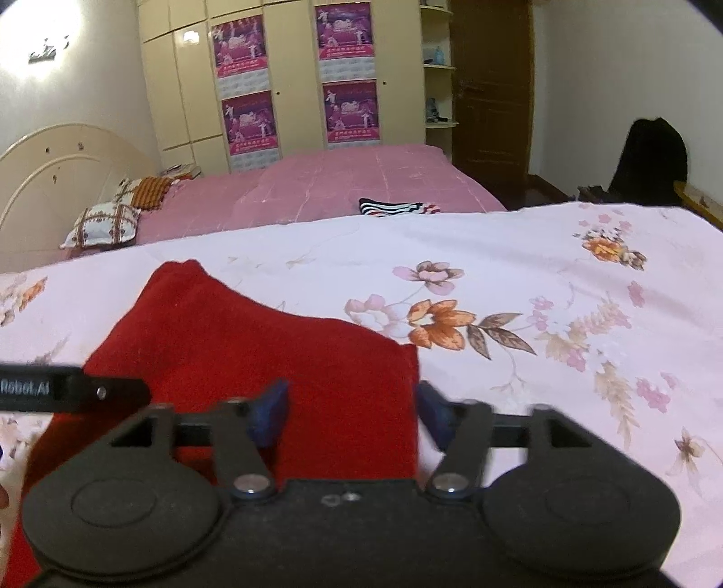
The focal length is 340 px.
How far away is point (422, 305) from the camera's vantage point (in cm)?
26.7

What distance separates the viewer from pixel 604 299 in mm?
242

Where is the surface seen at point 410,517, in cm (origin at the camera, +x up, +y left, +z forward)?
(-3.6, -1.0, 4.8)

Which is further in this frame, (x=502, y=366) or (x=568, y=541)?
(x=502, y=366)

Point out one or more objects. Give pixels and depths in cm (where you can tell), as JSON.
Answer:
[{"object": "brown door", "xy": [493, 91], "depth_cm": 236.9}, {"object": "headboard", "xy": [59, 172]}]

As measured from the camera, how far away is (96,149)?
1.38 m

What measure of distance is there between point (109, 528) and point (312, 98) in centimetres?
256.6

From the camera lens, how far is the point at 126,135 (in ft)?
5.62

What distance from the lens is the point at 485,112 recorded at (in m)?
2.50

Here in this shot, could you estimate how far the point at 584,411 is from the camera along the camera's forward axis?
166mm

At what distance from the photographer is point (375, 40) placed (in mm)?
1799

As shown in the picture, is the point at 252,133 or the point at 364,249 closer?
the point at 364,249

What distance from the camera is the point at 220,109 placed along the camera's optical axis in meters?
2.05

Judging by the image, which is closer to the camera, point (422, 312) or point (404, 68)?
point (422, 312)

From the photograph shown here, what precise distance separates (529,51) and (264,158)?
2595 mm

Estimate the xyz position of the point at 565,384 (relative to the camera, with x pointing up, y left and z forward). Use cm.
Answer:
(-5.2, -14.0, 18.6)

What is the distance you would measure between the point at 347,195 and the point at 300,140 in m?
1.48

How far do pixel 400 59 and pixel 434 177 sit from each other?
1393 mm
